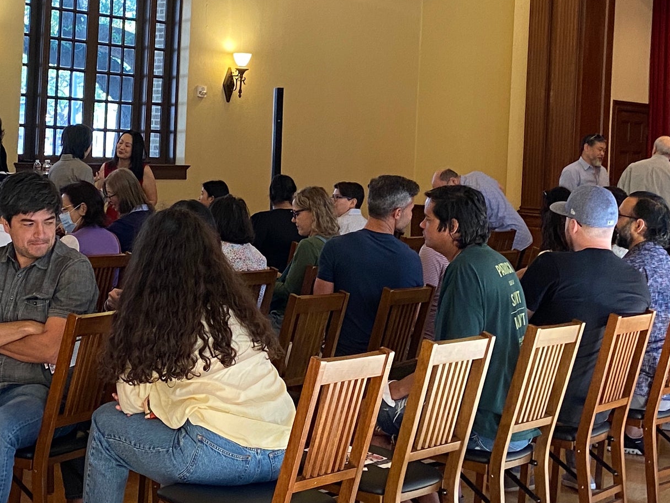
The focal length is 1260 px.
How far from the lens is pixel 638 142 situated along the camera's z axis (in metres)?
13.7

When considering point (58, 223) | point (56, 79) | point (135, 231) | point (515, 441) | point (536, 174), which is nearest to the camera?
point (515, 441)

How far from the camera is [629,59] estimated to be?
13.6 meters

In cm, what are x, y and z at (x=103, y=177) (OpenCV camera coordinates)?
(-183, -59, 987)

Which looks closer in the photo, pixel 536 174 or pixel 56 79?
pixel 56 79

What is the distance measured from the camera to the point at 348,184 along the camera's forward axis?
6571 millimetres

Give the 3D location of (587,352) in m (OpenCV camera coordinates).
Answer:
(0.86, 0.34, 4.49)

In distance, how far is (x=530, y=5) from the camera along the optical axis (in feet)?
41.9

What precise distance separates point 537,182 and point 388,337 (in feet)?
26.4

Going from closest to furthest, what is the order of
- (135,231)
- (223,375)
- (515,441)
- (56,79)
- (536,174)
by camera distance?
(223,375) → (515,441) → (135,231) → (56,79) → (536,174)

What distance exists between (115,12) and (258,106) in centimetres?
173

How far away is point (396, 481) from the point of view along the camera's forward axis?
11.4ft

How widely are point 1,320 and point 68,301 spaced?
22 centimetres

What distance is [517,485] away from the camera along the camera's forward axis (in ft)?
15.1

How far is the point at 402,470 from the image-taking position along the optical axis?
3.49 metres

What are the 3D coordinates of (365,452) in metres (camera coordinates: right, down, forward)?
(0.08, 0.52, 3.33)

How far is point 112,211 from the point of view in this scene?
709 centimetres

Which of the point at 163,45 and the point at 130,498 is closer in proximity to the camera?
the point at 130,498

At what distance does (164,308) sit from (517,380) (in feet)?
3.96

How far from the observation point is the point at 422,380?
3.46 m

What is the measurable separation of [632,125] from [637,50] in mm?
843

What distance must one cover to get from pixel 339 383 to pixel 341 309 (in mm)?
1500
